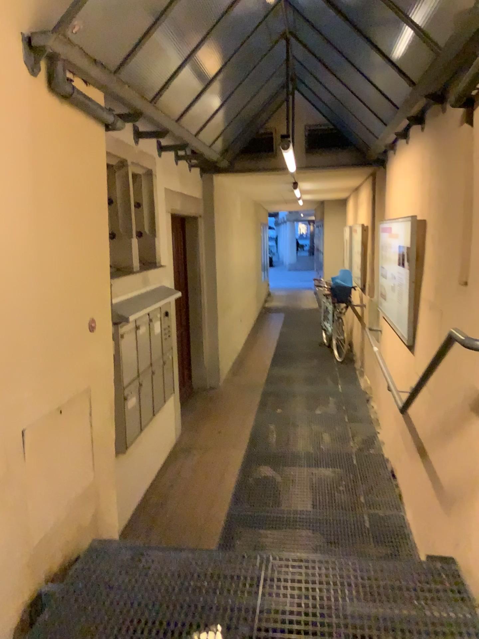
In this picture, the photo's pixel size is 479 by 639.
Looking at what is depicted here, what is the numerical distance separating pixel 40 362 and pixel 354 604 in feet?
5.11

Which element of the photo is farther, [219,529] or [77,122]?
[219,529]

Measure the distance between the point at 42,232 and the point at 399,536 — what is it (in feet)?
9.03

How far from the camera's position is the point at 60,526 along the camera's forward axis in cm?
234

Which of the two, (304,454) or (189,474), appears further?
(304,454)

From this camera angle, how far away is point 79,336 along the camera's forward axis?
250 centimetres

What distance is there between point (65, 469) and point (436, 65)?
8.08ft

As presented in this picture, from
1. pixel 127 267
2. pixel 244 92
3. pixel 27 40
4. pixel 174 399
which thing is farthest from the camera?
pixel 174 399

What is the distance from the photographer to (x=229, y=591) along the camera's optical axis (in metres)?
2.14

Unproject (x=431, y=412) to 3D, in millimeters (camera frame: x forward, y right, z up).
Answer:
(2939, 1073, -552)

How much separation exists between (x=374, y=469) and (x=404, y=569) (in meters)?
2.07

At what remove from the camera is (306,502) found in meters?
3.79

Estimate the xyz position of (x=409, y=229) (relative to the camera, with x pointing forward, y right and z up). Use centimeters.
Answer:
(367, 119, 58)

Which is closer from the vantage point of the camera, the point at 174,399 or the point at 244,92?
the point at 244,92

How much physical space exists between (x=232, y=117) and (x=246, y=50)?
1.10m

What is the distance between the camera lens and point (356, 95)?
155 inches

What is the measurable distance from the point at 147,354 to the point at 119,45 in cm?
208

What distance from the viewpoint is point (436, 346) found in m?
2.84

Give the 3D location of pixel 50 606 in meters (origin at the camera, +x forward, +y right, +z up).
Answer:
(2.02, -0.72, -1.12)

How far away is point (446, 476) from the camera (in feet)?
8.79

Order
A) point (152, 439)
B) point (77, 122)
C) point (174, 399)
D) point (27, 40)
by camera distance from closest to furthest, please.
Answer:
point (27, 40) → point (77, 122) → point (152, 439) → point (174, 399)

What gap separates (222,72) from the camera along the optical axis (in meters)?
3.75

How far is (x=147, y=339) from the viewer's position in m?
3.80
